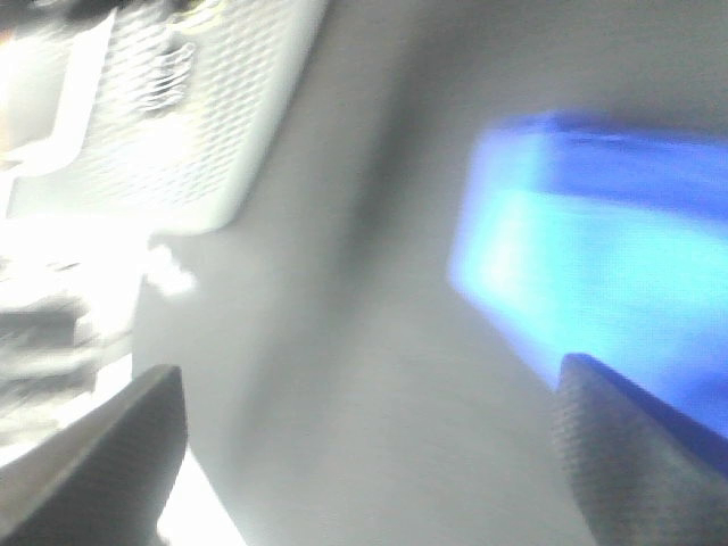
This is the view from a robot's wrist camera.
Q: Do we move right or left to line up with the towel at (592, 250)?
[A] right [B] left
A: [A] right
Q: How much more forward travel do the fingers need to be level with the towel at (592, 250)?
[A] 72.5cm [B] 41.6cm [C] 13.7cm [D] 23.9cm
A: [C] 13.7cm
